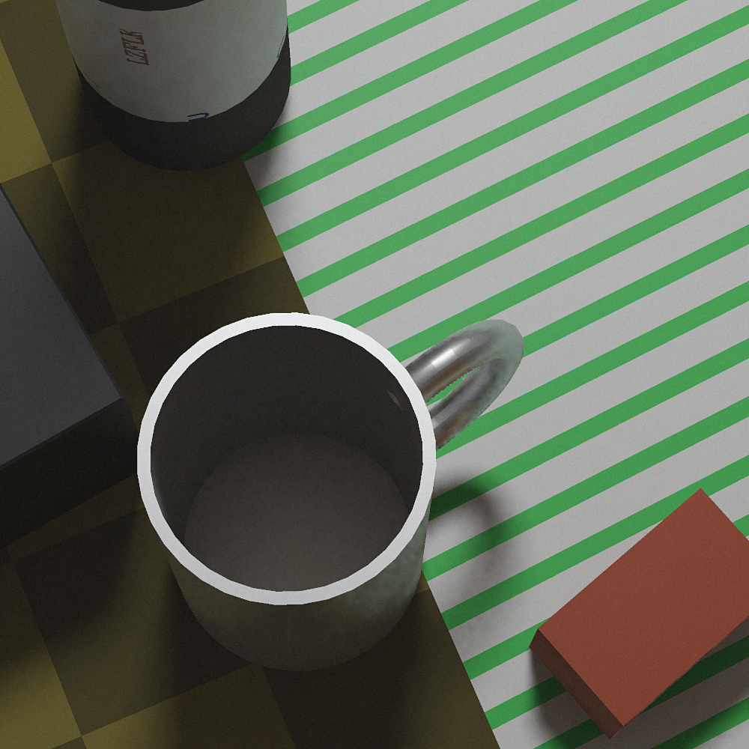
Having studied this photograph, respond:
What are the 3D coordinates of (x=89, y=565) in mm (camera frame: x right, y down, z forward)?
(-78, 52, 654)

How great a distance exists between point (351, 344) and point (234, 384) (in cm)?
4.8

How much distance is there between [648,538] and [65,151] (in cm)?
20.1

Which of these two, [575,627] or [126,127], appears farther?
[126,127]

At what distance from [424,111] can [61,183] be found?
0.347 feet

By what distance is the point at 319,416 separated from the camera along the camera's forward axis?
0.639 m

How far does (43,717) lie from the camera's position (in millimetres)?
644

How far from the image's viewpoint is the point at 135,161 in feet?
2.243

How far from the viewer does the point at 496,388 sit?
61.9 centimetres

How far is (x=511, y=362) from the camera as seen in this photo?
0.598 meters

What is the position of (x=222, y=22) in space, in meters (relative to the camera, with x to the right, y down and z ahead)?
(-0.038, -0.087, 0.590)

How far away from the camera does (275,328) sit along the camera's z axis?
0.556 metres

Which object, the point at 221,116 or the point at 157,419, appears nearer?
the point at 157,419

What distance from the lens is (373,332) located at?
672 mm

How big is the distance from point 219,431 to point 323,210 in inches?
3.39

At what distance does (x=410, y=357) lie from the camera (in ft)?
2.199

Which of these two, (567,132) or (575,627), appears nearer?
(575,627)
